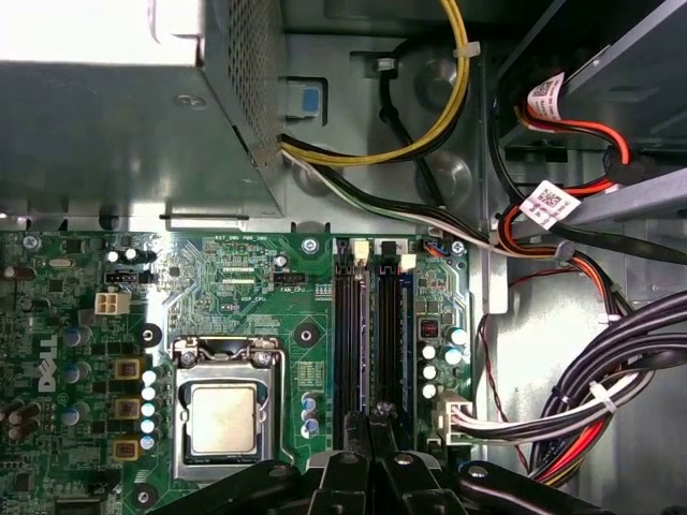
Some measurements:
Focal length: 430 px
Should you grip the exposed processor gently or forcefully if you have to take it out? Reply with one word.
Gently
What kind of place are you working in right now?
Inside an open computer case
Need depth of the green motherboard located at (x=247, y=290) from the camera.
It's 8.2 in away.
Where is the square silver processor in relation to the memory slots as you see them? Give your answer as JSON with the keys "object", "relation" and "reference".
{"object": "processor", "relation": "left of", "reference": "memory slots"}
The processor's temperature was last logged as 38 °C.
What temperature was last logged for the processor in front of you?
38 °C
